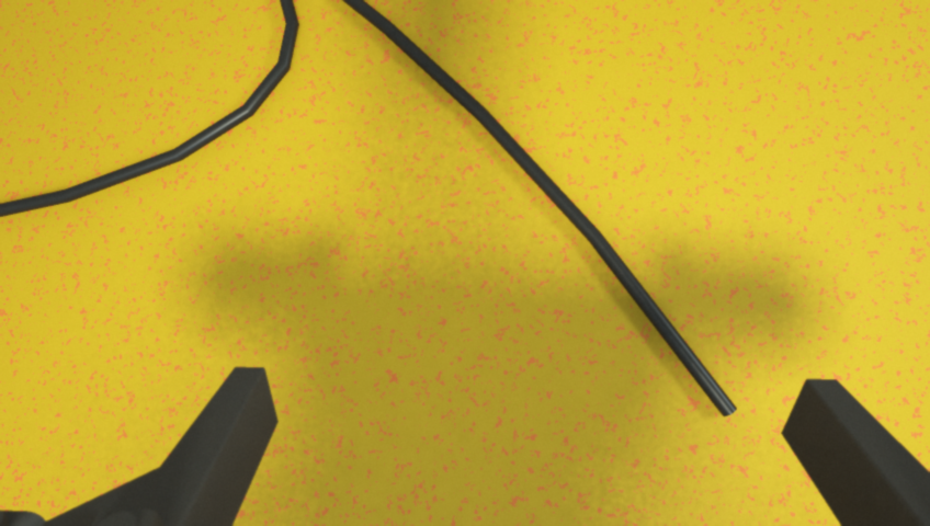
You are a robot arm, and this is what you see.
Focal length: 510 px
### What's the approach distance from the fingertips to the point at column 197, row 358 in inches? Tell me briefly.
Close to 2.6 inches.

### How far are the pincers' tips from the point at column 50, row 249 in inches? Tell me briefly.
The gap is 7.3 inches.

### left or right to line up w/ the point at column 197, row 358? Tell me briefly.
Left, judging by the image.

### find the forward offset of the point at column 161, row 39 from the fingertips along the tool axis
Answer in inches. Tell me briefly.
The point at column 161, row 39: 5.5 inches.

